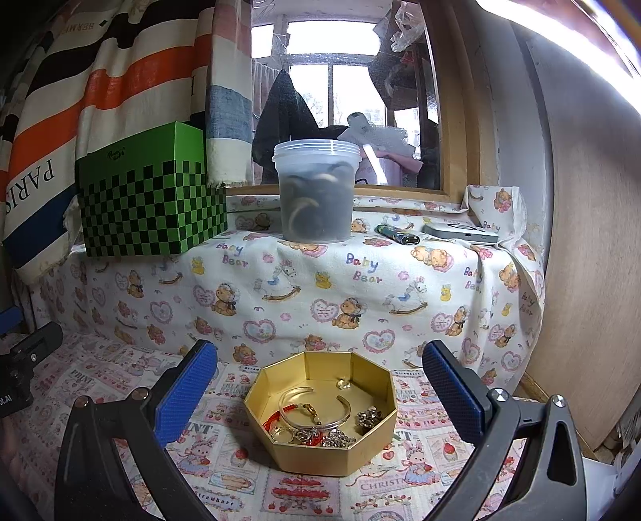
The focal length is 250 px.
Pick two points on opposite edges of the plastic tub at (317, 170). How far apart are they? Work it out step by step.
Actual size ≈ 7.6 cm
Opposite edges: (280, 191), (353, 191)
Size in the image = 353 − 280 = 73 px
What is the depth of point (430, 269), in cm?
22.8
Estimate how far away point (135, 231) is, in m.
0.203
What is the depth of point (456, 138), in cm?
33.2
